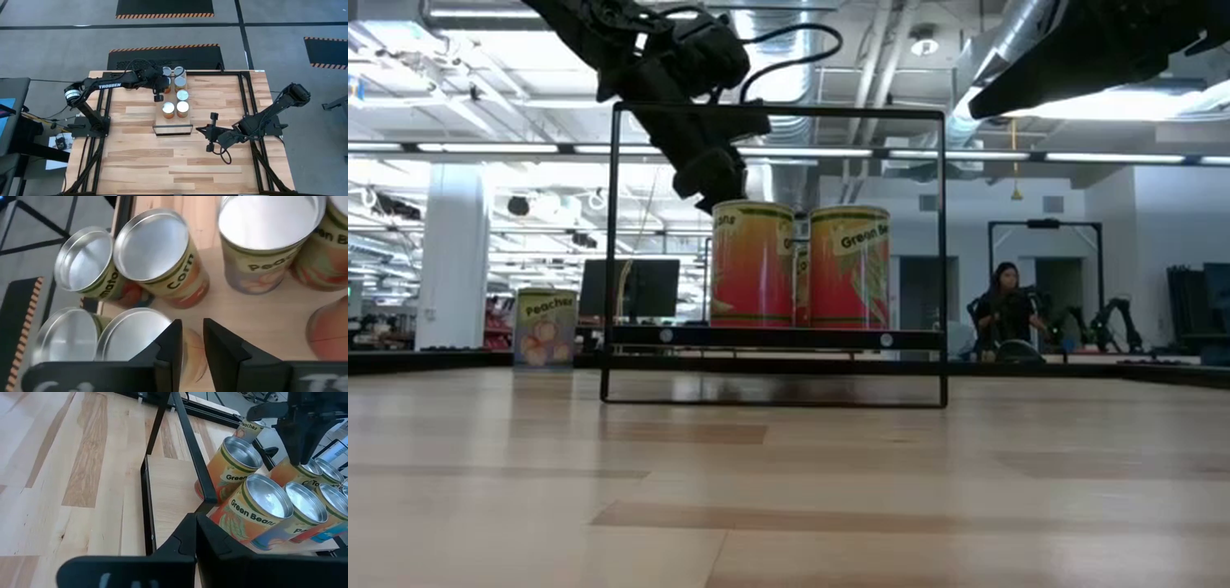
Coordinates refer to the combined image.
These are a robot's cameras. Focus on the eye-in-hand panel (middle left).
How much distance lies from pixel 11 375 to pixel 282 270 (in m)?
2.105

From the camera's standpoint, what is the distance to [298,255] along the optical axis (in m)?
0.163

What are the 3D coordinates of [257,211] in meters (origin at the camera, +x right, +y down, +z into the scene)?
(0.057, -0.059, 0.121)

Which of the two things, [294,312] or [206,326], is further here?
[294,312]

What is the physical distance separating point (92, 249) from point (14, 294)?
7.305 ft

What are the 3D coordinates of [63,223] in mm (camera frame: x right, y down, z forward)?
(-1176, -760, 1832)

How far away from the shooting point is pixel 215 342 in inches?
3.17

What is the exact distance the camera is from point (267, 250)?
0.113 m

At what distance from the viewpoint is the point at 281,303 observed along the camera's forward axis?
189mm

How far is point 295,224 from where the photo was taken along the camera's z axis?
11.0 centimetres

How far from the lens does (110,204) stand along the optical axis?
0.425 metres

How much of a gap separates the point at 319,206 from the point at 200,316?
145 millimetres

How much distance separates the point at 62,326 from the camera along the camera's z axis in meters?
0.145

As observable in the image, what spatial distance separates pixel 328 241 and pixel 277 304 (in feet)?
0.272

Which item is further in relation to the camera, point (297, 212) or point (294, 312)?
point (294, 312)

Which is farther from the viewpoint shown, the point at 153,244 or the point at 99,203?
the point at 99,203

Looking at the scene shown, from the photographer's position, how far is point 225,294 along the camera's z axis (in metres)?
0.211

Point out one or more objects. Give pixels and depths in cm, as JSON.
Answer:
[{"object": "Corn can", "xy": [158, 256], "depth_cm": 13.6}]
